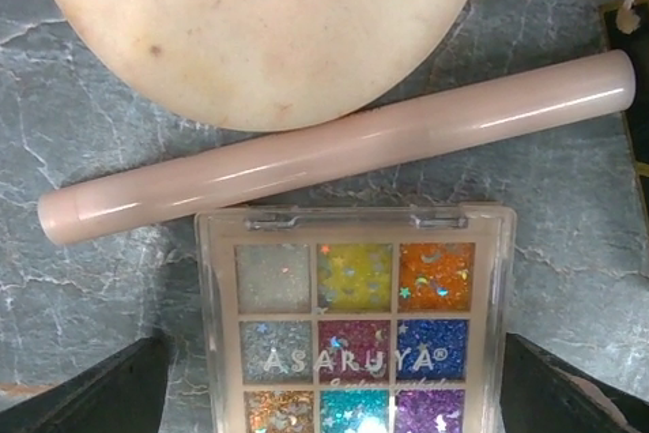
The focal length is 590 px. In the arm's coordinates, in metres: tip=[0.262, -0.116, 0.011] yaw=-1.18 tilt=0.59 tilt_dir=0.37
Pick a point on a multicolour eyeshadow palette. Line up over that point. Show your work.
Multicolour eyeshadow palette: at (357, 293)
Spot straight below the gripper: (327, 351)
Error right in the image ≈ 0.007 m
Error up in the image ≈ 0.017 m
Image right, in the arm's axes = (cos(yaw), sin(yaw)) = (cos(-1.18), sin(-1.18)) = (0.381, -0.925)
Image up, in the arm's axes = (-sin(yaw), cos(yaw)) = (0.925, 0.381)
Move = error right · image right + error up · image up = 0.007 · (0.381, -0.925) + 0.017 · (0.925, 0.381) = (0.018, 0.000) m
Goal = tip + move = (0.262, -0.116) + (0.018, 0.000) = (0.280, -0.116) m
Distance to move = √(0.018² + 0.000²) = 0.018 m
Lined up before the move (within 0.02 m)? 0.018 < 0.02, so yes
